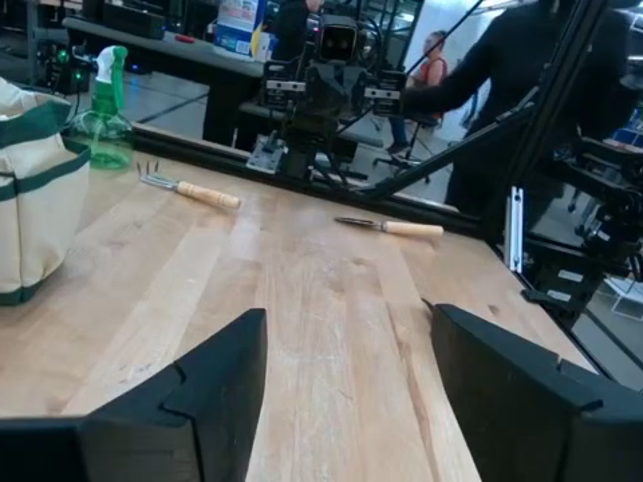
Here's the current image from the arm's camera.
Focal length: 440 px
[INFO] the spot at pixel (300, 295) z-depth: 17.4in
[INFO] the spot at pixel (228, 392) / the spot at pixel (290, 134) distance: 27.1in
[INFO] the spot at pixel (26, 340) observed depth: 11.2in
[INFO] range the spot at pixel (26, 340) to the spot at pixel (332, 433): 8.6in
[INFO] the spot at pixel (12, 64) camera depth: 160.6in
